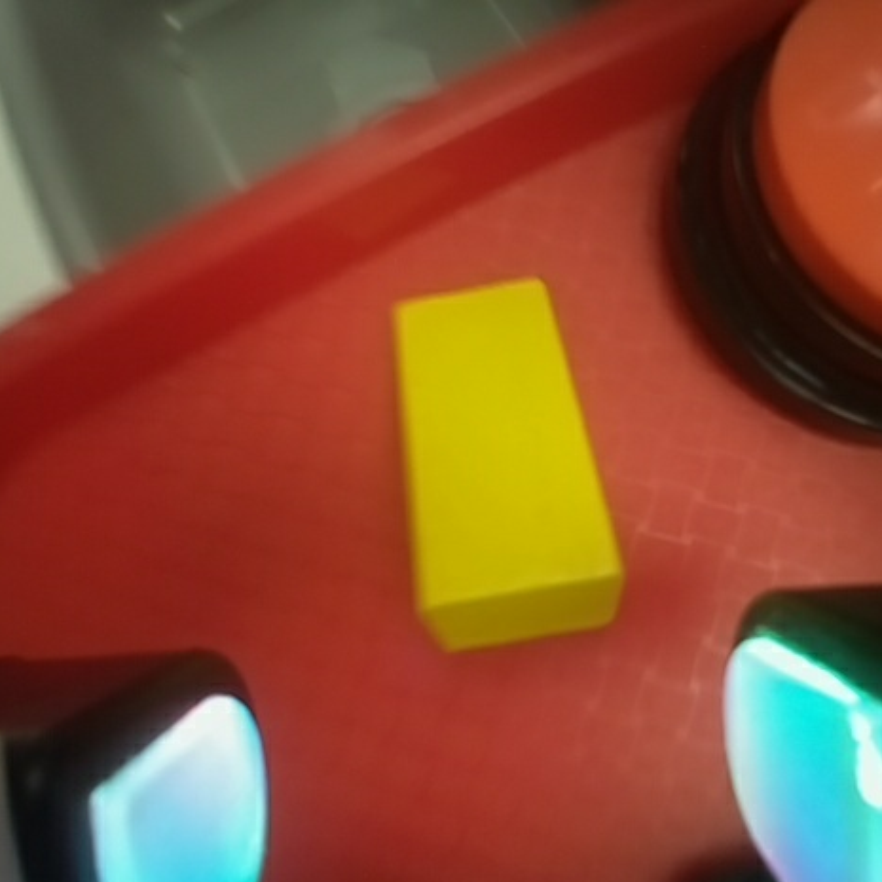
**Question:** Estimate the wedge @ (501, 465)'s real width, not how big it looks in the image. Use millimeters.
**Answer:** 30 mm.

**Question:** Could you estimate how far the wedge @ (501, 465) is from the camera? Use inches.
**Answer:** 3.8 in.

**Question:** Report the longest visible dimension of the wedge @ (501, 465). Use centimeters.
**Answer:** 6.3 cm.

